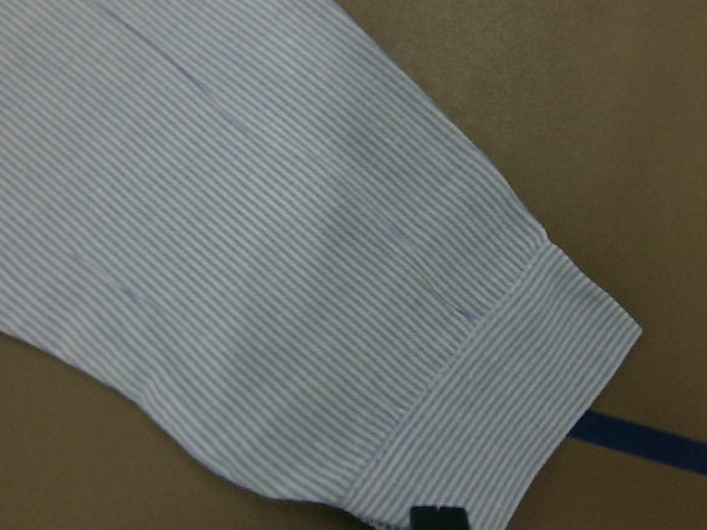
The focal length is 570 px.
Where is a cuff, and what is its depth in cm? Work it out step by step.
Position in the image: (470, 444)
Endpoints: (428, 505), (600, 289)
Apparent span = √((600 - 428)² + (505 - 289)²) = 276 px
Actual span ≈ 8.6 cm
Depth = focal length × actual span / apparent span = 570 × 8.6 / 276 = 17.8 cm
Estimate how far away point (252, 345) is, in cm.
17.5
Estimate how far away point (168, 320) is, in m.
0.177
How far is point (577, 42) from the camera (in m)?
0.198
